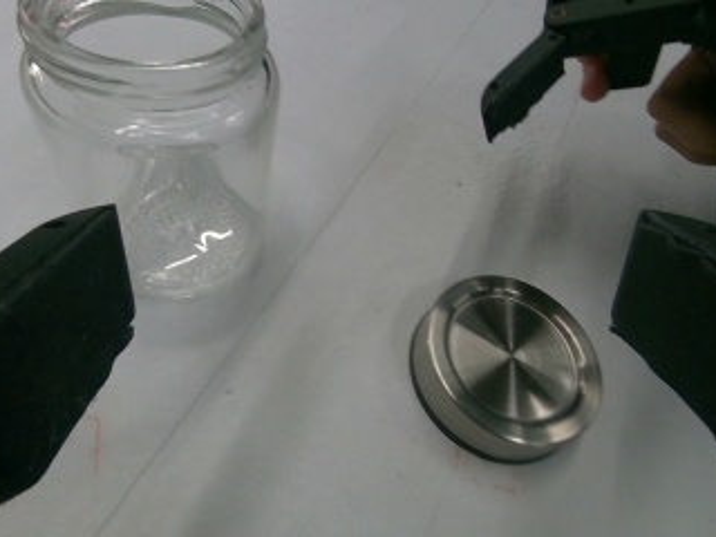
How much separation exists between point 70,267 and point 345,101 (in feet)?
0.802

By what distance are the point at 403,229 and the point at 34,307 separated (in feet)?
0.628

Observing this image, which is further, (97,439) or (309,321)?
(309,321)

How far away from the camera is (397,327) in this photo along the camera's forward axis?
20.7 centimetres

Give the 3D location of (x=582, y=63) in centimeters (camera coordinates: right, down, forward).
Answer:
(8.8, -8.0, 19.2)

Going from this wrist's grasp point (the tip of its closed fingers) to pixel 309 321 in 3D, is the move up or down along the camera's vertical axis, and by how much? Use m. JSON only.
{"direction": "down", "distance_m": 0.026}

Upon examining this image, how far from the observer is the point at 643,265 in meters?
0.081

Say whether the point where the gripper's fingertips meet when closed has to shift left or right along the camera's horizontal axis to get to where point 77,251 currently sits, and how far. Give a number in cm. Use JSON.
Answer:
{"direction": "left", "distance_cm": 4.3}

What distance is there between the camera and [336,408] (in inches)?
7.15

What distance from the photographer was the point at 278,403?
0.178 meters

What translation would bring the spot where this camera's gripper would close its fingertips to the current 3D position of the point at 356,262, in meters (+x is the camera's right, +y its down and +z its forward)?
(-0.002, 0.002, 0.115)

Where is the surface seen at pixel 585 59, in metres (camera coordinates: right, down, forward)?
(0.088, -0.081, 0.190)

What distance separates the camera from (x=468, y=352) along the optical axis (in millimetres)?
186

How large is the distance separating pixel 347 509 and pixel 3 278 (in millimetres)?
135

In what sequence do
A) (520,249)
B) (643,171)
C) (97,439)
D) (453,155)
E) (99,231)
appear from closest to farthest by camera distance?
(99,231)
(97,439)
(520,249)
(453,155)
(643,171)

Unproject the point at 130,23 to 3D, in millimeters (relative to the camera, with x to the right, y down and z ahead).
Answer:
(-139, -150, 291)

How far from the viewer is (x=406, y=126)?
28.8cm

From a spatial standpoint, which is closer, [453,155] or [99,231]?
[99,231]

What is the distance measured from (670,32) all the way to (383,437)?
0.176 metres

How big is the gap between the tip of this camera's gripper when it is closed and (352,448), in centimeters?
9.6

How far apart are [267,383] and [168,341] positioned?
4.1 centimetres

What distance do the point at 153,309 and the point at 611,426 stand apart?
0.192 meters

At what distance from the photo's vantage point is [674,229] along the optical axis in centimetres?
7.7

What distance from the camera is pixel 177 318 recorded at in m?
0.188

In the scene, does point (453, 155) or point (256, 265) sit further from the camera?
point (453, 155)

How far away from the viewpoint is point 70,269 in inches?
2.74

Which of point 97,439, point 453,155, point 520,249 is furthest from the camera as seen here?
point 453,155
